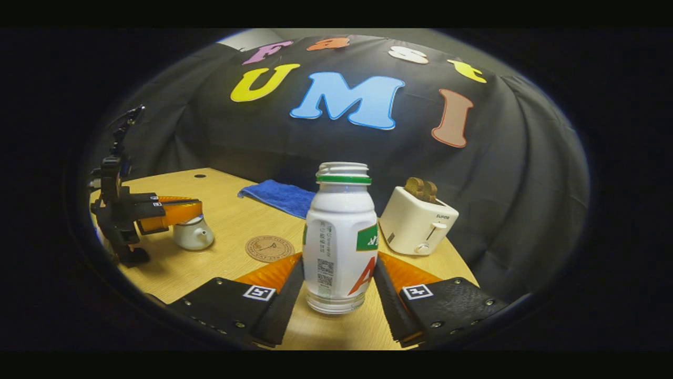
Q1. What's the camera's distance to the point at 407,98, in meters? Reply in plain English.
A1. The estimated depth of the point at 407,98 from the camera is 0.42 meters.

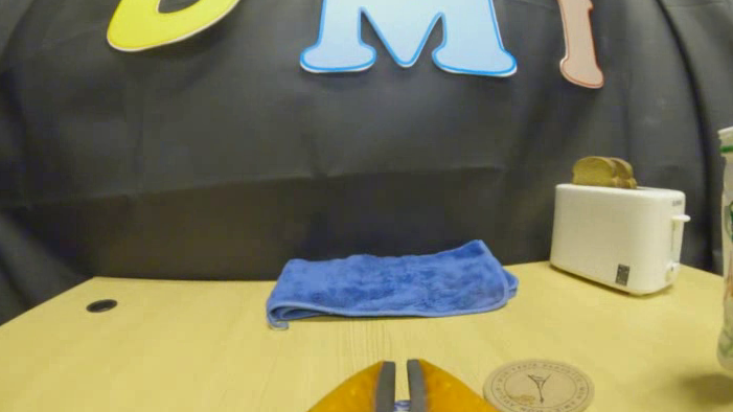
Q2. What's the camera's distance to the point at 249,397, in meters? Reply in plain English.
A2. The estimated depth of the point at 249,397 from the camera is 0.24 meters.

